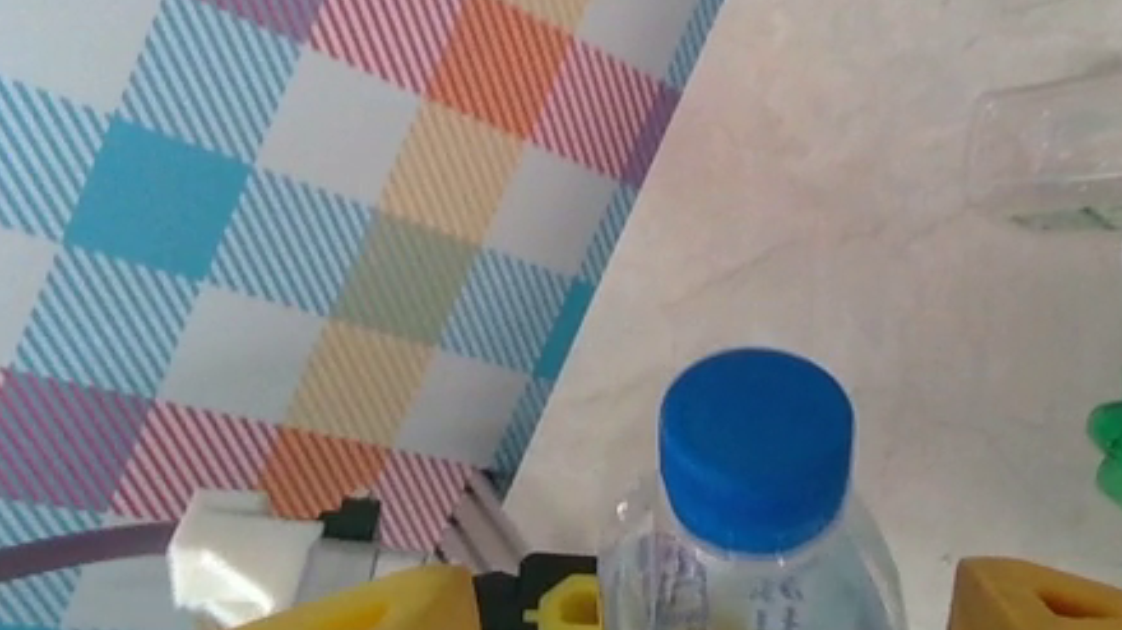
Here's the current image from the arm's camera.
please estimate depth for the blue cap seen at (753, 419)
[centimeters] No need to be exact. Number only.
16
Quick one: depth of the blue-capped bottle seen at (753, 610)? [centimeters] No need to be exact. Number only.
17
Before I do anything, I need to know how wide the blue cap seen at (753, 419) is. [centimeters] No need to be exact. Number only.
3
